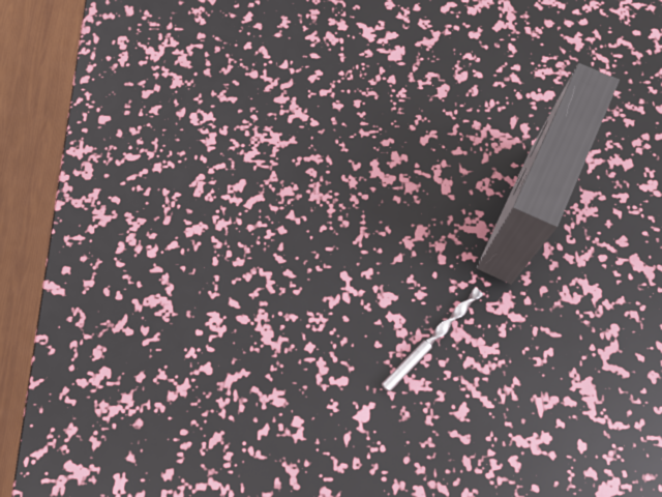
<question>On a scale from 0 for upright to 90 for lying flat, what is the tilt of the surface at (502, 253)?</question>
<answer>0 deg.</answer>
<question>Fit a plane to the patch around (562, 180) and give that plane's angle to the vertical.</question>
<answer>90 deg.</answer>
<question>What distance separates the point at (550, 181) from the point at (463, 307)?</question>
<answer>10.9 cm.</answer>
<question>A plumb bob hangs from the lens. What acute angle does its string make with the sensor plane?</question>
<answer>69 deg.</answer>
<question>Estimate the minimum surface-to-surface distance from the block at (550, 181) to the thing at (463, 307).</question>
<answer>1.4 cm.</answer>
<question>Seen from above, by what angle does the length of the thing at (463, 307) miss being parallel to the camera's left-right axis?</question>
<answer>45 deg.</answer>
